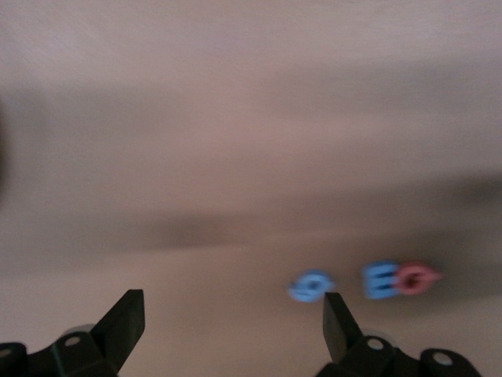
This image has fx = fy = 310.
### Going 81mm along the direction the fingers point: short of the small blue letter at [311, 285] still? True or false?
true

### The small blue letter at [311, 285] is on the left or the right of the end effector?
Right, judging by the image.

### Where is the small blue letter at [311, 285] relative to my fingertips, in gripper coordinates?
Move the gripper 63mm right, 34mm down and 112mm forward.

